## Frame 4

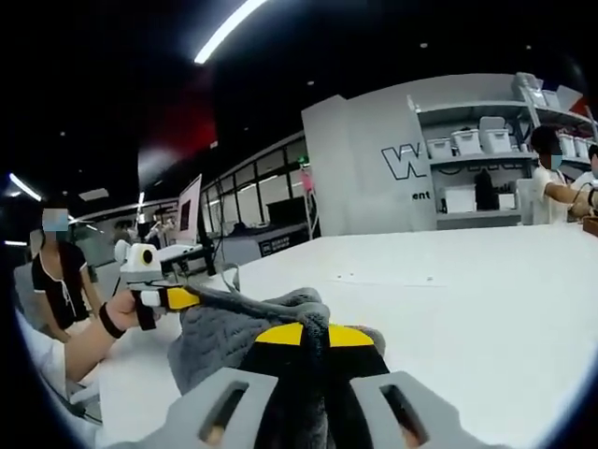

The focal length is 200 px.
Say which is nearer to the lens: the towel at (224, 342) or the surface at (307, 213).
Depth-wise, of the towel at (224, 342) and the surface at (307, 213), the nearer is the towel at (224, 342).

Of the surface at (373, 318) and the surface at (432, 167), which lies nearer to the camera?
Comparing how far the surface at (373, 318) and the surface at (432, 167) are from the camera, the nearer is the surface at (373, 318).

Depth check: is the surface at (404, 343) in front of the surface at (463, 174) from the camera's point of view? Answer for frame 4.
Yes.

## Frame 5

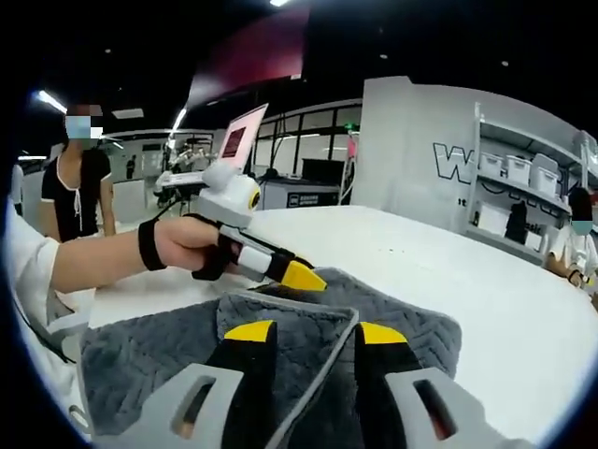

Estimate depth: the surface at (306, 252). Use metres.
The range from the camera to the surface at (306, 252) is 0.40 meters.

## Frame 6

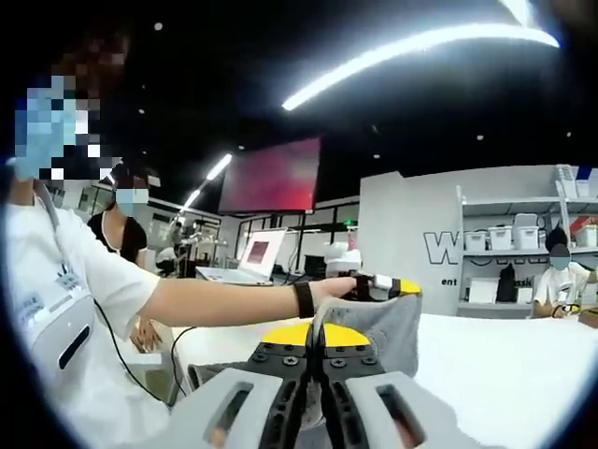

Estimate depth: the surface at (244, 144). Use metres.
The scene depth at the surface at (244, 144) is 2.87 meters.

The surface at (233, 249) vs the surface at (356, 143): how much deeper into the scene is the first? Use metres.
From the camera, the surface at (233, 249) is more distant than the surface at (356, 143) by 3.31 meters.

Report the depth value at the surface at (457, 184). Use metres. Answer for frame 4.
The camera sees the surface at (457, 184) at a depth of 1.95 meters.

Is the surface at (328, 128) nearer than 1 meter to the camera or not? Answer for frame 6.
No.

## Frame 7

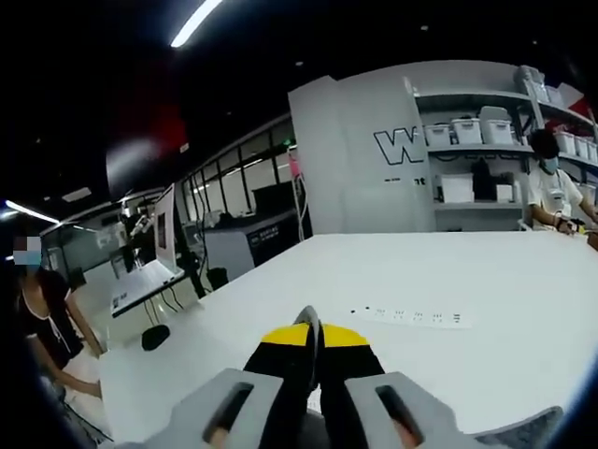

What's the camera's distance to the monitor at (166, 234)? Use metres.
The z-distance from the camera to the monitor at (166, 234) is 0.49 meters.

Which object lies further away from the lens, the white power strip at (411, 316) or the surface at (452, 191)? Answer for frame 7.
Of the pair the white power strip at (411, 316) and the surface at (452, 191), the one farther out is the surface at (452, 191).

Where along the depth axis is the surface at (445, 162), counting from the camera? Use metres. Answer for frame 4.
The camera sees the surface at (445, 162) at a depth of 1.56 meters.

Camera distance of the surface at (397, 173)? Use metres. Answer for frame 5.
From where the picture was taken, the surface at (397, 173) is about 2.36 meters away.

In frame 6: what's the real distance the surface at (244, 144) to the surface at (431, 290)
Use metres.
distance from the surface at (244, 144) to the surface at (431, 290) is roughly 3.64 meters

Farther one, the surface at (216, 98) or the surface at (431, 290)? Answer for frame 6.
For the surface at (216, 98) versus the surface at (431, 290), the deeper object is the surface at (431, 290).

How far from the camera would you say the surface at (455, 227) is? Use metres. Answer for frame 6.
The distance between the lens and the surface at (455, 227) is 2.28 meters.

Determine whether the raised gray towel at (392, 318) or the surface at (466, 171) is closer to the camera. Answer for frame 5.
Of the raised gray towel at (392, 318) and the surface at (466, 171), the camera is closer to the raised gray towel at (392, 318).

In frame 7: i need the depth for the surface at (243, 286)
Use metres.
The depth of the surface at (243, 286) is 0.62 meters.

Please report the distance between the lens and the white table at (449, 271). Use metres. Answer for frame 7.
From the lens, the white table at (449, 271) is about 0.44 meters away.

